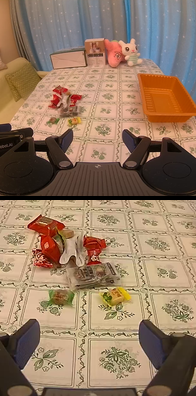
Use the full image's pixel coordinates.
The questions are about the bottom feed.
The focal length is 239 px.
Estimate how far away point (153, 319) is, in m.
0.346
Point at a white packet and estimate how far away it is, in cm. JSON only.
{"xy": [71, 252], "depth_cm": 42.1}
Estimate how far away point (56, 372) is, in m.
0.280
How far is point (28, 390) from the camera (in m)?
0.060
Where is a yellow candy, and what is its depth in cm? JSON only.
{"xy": [114, 295], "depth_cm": 36.5}
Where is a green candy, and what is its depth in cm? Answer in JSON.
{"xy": [60, 297], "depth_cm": 35.6}
